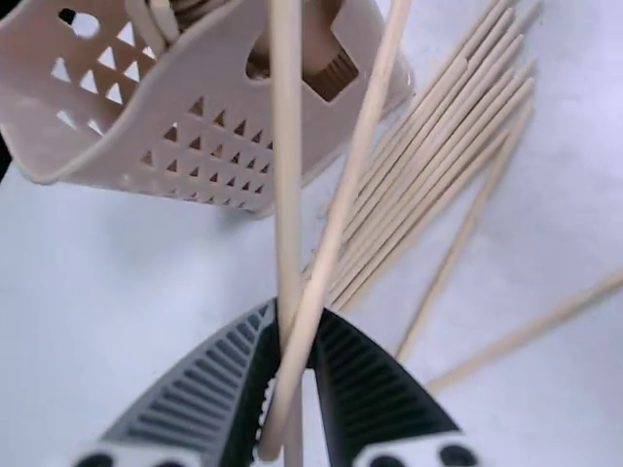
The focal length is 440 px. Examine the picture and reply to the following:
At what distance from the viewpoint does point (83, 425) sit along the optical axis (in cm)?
34.0

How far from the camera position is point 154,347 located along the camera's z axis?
31.4 centimetres

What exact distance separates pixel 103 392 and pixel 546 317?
302 mm

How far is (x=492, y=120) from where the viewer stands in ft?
0.774

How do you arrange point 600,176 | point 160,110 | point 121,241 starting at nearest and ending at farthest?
point 160,110
point 600,176
point 121,241

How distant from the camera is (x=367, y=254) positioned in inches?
10.06

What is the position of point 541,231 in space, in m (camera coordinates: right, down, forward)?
(0.124, 0.002, 0.230)

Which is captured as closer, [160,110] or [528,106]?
[160,110]

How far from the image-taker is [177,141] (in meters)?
0.179

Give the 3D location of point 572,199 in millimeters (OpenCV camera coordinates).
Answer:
(138, -14, 226)

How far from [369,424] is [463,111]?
0.641ft

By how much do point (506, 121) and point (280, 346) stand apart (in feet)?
0.598

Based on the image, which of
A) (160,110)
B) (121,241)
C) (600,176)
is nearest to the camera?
(160,110)

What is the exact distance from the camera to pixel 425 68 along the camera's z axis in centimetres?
24.3

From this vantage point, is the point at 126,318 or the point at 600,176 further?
the point at 126,318

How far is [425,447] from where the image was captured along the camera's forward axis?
0.078 m

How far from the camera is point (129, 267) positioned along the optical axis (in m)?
0.319

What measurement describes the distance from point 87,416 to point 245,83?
0.955ft

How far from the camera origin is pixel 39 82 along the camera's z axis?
0.185 m

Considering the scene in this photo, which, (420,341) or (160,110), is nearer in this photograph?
(160,110)

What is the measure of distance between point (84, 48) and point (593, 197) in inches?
9.95

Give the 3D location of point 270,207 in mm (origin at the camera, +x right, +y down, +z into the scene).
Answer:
(-20, -13, 281)

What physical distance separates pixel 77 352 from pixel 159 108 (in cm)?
25.6
